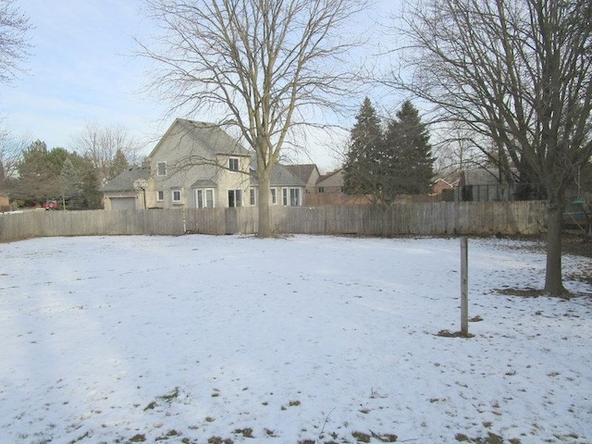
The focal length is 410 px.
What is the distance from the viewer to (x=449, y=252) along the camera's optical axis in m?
15.0

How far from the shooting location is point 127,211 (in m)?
26.7

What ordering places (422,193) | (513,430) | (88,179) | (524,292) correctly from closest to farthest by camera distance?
(513,430), (524,292), (422,193), (88,179)

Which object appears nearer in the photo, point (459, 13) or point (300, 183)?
point (459, 13)

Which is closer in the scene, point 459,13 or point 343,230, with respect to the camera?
point 459,13

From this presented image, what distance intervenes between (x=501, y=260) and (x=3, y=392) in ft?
42.2

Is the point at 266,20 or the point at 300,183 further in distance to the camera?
the point at 300,183

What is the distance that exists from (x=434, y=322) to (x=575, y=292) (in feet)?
13.4

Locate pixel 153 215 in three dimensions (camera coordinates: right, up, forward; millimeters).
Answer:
(-9138, 444, 26031)

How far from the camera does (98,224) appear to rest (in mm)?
26875

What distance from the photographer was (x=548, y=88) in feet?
24.1

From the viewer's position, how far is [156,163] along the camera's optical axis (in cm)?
3528

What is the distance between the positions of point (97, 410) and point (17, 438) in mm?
634

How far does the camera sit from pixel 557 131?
770cm

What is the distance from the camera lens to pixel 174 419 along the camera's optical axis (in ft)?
11.9

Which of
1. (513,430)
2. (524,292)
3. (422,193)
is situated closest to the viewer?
(513,430)

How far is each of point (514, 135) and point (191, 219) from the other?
20.5 metres

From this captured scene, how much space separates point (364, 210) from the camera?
73.8ft

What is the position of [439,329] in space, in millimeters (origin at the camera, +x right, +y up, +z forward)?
(2134, -1599, 6039)

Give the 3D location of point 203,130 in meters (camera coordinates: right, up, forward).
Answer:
(-7.44, 7.29, 32.56)

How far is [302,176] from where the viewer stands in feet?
223

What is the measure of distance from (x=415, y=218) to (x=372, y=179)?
10.6ft

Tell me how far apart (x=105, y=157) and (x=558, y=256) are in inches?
2197
